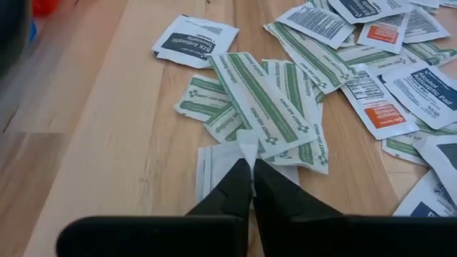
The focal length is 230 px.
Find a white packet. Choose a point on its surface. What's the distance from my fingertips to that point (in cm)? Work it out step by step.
Where the fingertips would meet: pixel (251, 170), depth ≈ 11.0 cm
White packet: pixel (196, 36), depth ≈ 18.1 cm
Ahead = object depth - fingertip depth = 18.1 - 11.0 = 7.1 cm
Right of the fingertips ≈ -3.7 cm
Down from the fingertips ≈ -9.3 cm
Straight-line distance = √(ahead² + right² + down²) = √(7.1² + (-3.7)² + (-9.3)²) = 12.3 cm
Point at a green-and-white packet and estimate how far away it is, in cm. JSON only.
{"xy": [205, 98], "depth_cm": 14.8}
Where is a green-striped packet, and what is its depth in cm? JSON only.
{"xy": [316, 58], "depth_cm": 17.2}
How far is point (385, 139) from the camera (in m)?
0.137
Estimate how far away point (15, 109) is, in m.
0.138
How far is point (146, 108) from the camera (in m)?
0.143
